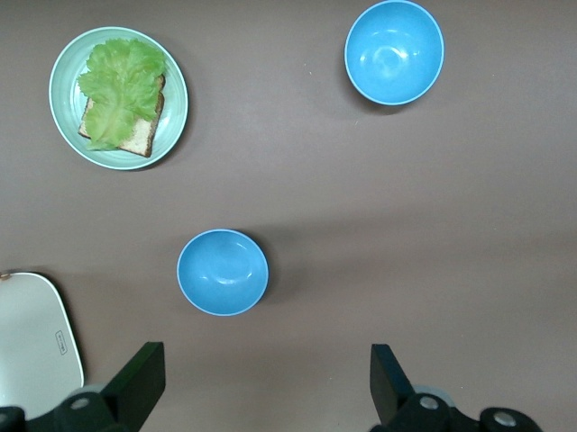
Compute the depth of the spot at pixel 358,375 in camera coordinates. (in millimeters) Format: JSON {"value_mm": 602}
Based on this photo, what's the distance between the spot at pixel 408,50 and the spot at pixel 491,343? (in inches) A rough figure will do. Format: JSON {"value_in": 20}
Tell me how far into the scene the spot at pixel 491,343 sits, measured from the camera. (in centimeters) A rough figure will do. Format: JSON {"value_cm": 59}
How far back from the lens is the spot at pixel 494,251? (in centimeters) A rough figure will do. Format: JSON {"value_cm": 57}
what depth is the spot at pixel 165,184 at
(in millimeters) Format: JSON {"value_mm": 548}
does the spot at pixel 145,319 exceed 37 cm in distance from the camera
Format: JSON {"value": true}
